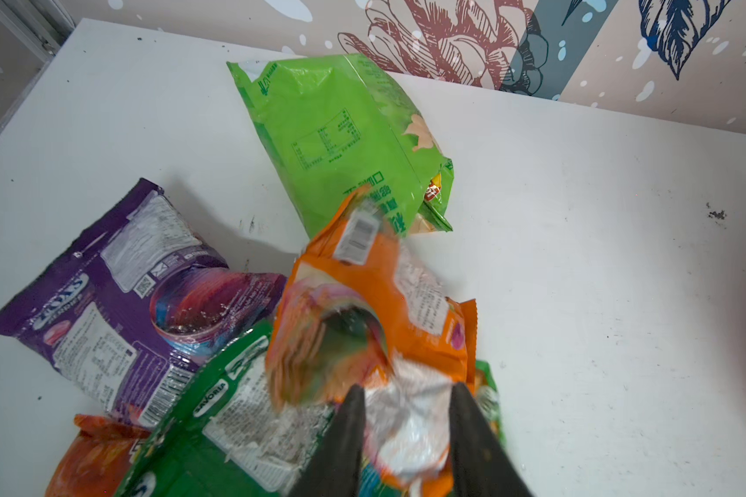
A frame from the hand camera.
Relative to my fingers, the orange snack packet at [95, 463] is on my left.
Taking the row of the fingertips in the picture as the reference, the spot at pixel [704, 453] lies below it.
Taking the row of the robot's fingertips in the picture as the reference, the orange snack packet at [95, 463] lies below it.
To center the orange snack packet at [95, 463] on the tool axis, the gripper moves 18.0 centimeters to the left and 10.4 centimeters down.
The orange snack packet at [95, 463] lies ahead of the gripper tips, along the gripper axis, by 3.7 centimeters.
